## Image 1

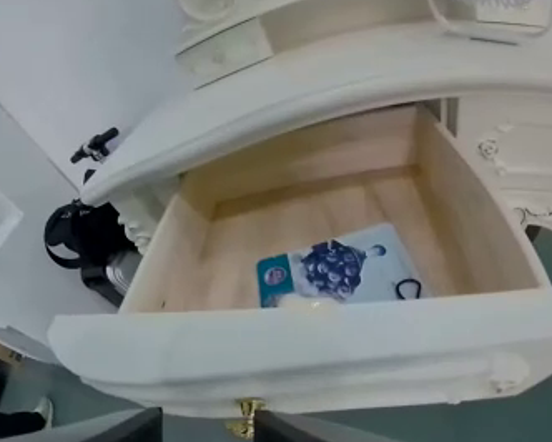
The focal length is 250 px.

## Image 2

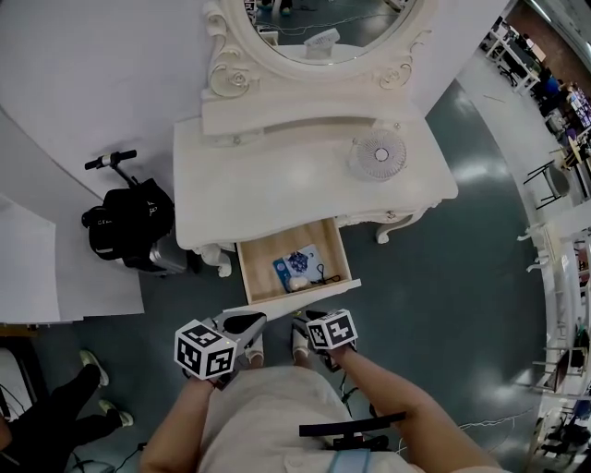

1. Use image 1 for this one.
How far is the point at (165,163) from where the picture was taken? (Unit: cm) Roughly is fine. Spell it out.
Twenty-seven centimetres.
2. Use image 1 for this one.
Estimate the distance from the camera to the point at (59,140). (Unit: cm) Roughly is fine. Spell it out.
Seventy centimetres.
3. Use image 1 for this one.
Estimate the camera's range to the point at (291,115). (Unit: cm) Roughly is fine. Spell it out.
Twenty-four centimetres.
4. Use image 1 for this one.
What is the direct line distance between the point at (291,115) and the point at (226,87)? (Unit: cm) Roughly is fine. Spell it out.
Twenty-two centimetres.
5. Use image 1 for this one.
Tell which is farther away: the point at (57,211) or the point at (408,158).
The point at (57,211).
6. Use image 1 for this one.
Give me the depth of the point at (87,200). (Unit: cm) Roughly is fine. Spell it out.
Thirty-two centimetres.
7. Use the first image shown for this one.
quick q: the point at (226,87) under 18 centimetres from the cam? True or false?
False.
